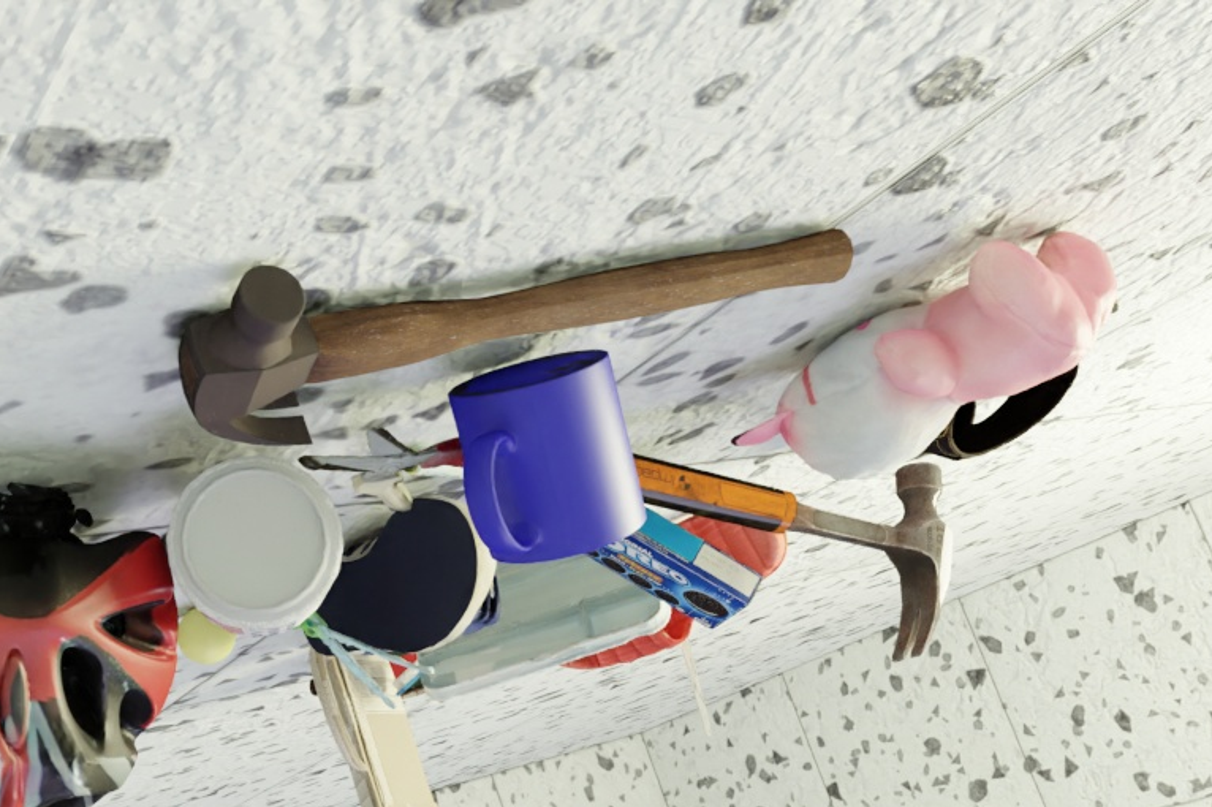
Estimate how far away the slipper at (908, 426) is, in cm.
100.4
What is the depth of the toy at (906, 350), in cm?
84.7
